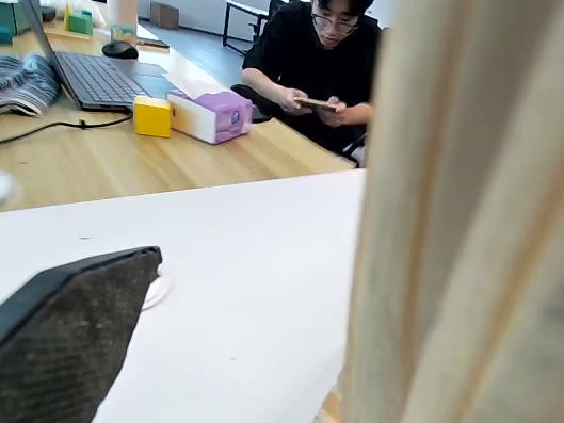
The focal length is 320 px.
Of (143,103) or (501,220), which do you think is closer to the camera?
(501,220)

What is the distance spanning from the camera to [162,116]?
0.570 m

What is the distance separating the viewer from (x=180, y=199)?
15.48 inches

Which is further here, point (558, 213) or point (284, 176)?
point (284, 176)

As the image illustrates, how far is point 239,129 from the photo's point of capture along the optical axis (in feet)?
2.137

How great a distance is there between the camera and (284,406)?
0.209 m

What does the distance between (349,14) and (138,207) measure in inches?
34.43

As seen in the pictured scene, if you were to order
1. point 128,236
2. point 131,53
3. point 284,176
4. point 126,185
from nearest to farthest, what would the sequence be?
point 128,236 < point 126,185 < point 284,176 < point 131,53

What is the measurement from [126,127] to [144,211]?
0.940 feet

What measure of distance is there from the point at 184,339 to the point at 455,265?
8.77 inches

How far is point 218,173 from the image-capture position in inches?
20.19

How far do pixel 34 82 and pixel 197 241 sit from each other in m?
0.496

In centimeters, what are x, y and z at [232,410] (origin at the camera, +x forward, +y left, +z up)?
(20.3, 3.1, -12.7)

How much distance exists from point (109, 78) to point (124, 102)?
0.165 m

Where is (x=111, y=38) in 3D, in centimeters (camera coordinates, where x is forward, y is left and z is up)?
(110.0, 53.4, 54.3)

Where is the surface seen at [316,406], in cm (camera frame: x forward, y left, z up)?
(21.2, -2.3, -13.2)

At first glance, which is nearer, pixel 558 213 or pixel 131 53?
pixel 558 213

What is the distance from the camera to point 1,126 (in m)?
0.490

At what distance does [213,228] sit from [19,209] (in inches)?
7.54

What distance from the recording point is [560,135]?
53 millimetres

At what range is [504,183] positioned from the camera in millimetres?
58

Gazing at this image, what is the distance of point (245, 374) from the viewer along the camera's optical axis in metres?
0.224

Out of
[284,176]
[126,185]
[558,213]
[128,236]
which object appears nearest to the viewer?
[558,213]
